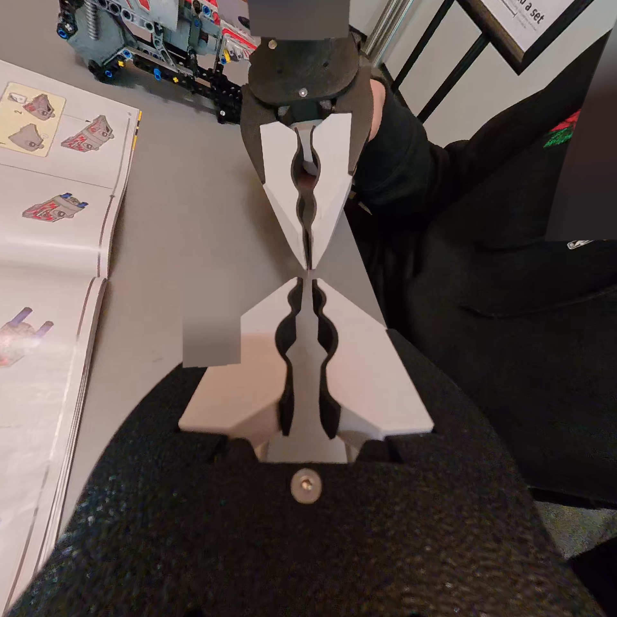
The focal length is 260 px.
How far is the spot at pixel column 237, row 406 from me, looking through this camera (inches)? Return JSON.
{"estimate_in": 2.7}
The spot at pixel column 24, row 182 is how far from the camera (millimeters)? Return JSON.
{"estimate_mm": 175}
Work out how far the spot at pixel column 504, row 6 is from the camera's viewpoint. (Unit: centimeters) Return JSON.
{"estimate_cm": 49.2}
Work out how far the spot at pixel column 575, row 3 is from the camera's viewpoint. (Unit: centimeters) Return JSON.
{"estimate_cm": 43.6}
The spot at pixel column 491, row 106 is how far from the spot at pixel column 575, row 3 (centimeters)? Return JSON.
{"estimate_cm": 239.7}
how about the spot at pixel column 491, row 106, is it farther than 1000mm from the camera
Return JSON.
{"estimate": true}
